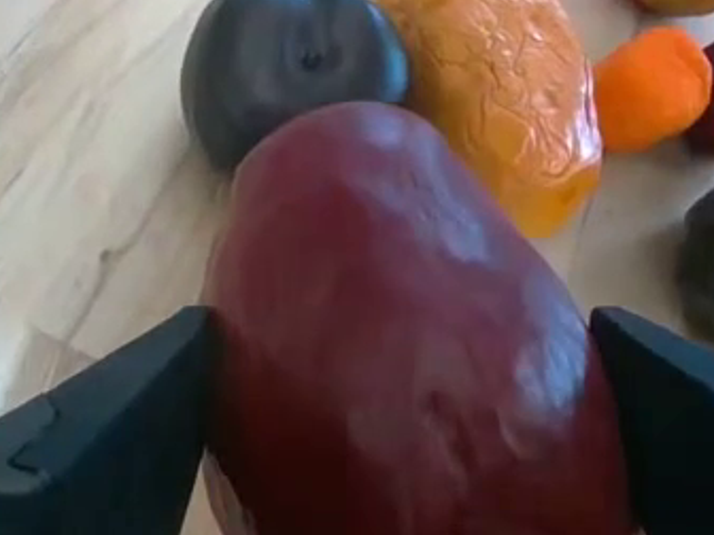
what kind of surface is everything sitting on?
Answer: a light wooden surface
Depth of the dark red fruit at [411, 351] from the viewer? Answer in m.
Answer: 0.081 meters
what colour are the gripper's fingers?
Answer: they're a dark, blackish colour.
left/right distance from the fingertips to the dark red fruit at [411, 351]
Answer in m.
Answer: left 0.003 meters
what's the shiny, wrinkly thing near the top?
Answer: it's a rounded orange object with a crinkled, glossy skin, maybe a fake fruit or vegetable.
